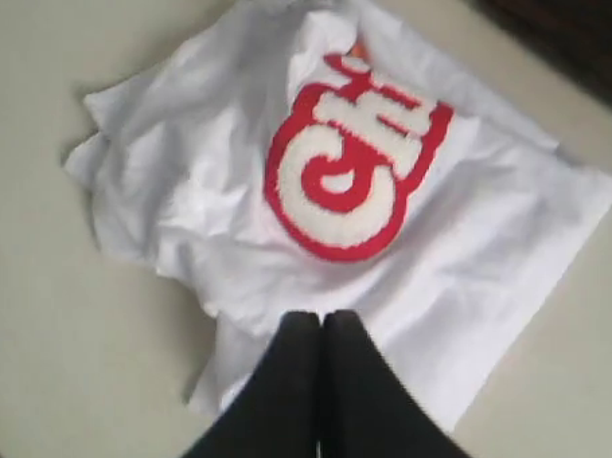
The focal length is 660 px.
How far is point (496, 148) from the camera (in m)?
0.416
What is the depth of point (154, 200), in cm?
37.9
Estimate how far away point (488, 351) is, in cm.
36.1
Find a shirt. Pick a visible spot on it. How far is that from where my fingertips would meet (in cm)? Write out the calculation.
Where the fingertips would meet: pixel (315, 351), depth ≈ 12.0 cm
Shirt: pixel (201, 188), depth ≈ 36.7 cm
Ahead = object depth - fingertip depth = 36.7 - 12.0 = 24.7 cm
Right of the fingertips ≈ -6.4 cm
Down from the fingertips ≈ -2.5 cm
Total distance = sqrt(ahead^2 + right^2 + down^2) = sqrt(24.7^2 + (-6.4)^2 + (-2.5)^2) = 25.6 cm
